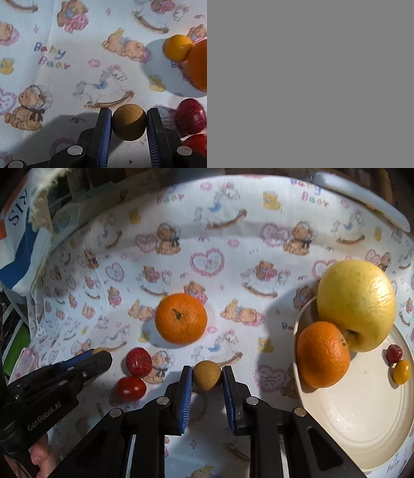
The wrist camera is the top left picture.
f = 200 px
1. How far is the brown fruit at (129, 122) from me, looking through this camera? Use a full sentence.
From where the picture was taken, the brown fruit at (129, 122) is about 11.1 centimetres away.
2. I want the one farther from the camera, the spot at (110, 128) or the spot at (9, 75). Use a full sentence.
In terms of distance to the camera, between the spot at (110, 128) and the spot at (9, 75) the larger belongs to the spot at (9, 75).
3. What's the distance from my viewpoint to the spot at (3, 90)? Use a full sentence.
The spot at (3, 90) has a depth from the camera of 14.2 centimetres.
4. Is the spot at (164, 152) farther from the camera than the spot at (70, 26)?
No
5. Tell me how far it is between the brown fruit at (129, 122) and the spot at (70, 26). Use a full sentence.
A string stretched from the brown fruit at (129, 122) to the spot at (70, 26) would measure 11.3 centimetres.
